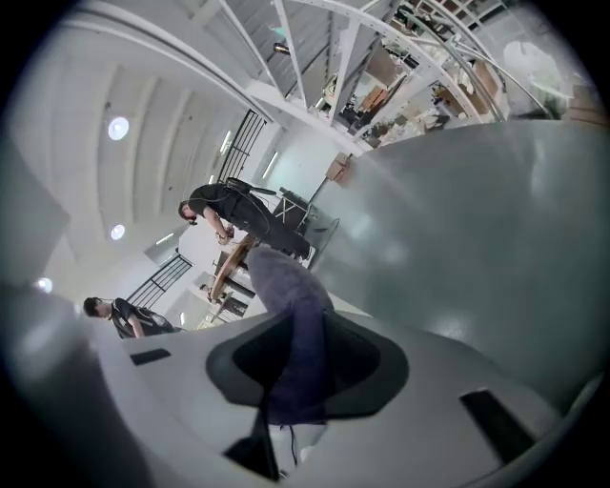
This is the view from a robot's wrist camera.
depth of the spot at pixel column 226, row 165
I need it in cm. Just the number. 471.4
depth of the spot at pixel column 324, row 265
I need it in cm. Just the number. 119.4
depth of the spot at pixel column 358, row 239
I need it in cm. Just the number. 92.0
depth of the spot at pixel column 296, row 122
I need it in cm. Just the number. 451.9
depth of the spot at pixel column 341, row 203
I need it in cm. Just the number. 173.6
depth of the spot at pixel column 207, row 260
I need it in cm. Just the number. 445.8
